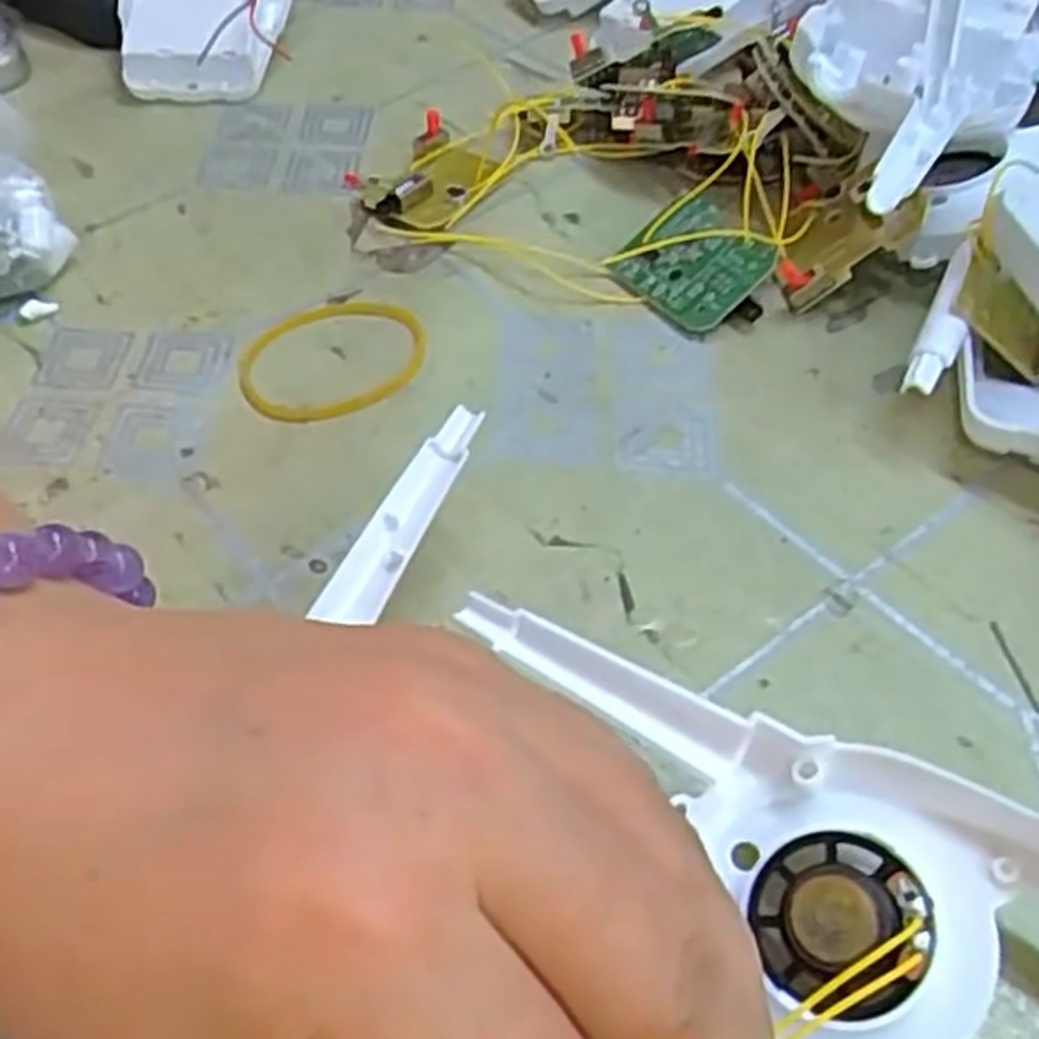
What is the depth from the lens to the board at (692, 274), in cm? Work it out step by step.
Edges: (643, 227), (742, 304)
Physical size across the line of sight: about 3.5 cm
Apparent size = sqrt((742 - 643)^2 + (304 - 227)^2) = 125 px
Focal length: about 1070 px
Distance from the camera = focal length * physical size / apparent size = 1070 * 3.5 / 125 = 30.0 cm
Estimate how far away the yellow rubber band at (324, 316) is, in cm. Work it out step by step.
Edges: (240, 391), (423, 331)
Physical size across the line of sight: about 5.2 cm
Apparent size = sqrt((423 - 240)^2 + (391 - 331)^2) = 193 px
Distance from the camera = focal length * physical size / apparent size = 1070 * 5.2 / 193 = 28.8 cm
